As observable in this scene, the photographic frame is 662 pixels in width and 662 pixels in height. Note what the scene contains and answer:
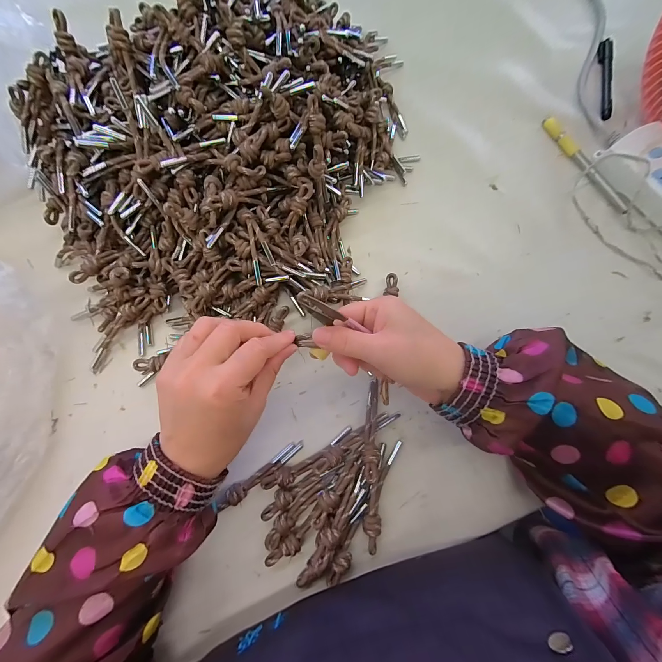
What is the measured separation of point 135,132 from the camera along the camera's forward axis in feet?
0.922

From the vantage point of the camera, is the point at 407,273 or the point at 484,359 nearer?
the point at 484,359

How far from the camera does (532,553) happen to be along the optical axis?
0.241 m

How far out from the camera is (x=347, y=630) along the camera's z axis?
19.1cm

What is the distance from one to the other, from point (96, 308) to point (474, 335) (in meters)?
0.400

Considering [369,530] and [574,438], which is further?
[369,530]

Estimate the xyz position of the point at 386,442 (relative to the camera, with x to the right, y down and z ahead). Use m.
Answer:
(0.052, 0.105, 0.288)

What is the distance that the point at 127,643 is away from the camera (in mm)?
208

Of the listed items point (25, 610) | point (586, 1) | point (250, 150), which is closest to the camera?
point (25, 610)

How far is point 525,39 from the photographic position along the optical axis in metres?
0.437

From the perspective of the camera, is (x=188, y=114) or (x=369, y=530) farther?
(x=188, y=114)

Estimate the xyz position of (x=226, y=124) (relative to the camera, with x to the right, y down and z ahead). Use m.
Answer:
(-0.103, -0.204, 0.303)

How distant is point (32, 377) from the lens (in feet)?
0.953

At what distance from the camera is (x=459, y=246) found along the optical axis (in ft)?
1.136

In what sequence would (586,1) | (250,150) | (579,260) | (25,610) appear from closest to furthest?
(25,610) → (250,150) → (579,260) → (586,1)

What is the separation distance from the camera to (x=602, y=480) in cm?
21.7

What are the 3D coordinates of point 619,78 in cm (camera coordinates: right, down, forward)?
(40.0, -35.0, 42.4)

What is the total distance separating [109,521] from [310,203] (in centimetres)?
31.7

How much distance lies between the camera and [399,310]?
228mm

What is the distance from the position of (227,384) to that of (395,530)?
19.6cm

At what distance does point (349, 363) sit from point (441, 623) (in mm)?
167

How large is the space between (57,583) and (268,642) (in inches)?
5.62

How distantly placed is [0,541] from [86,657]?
0.566 ft
